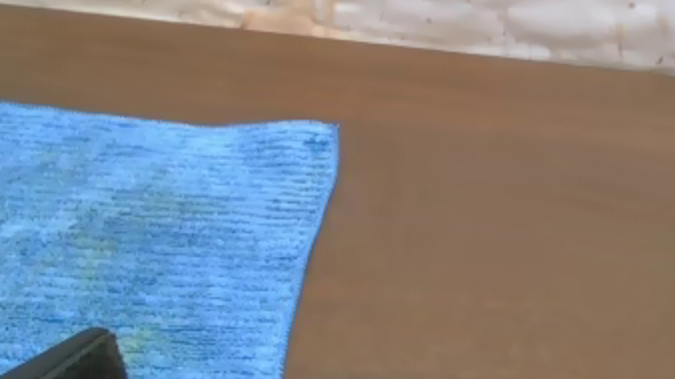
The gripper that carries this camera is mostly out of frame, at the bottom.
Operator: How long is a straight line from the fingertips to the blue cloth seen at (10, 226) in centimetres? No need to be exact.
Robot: 33 cm
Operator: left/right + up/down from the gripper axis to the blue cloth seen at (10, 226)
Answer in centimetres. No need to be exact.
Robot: left 23 cm, down 13 cm
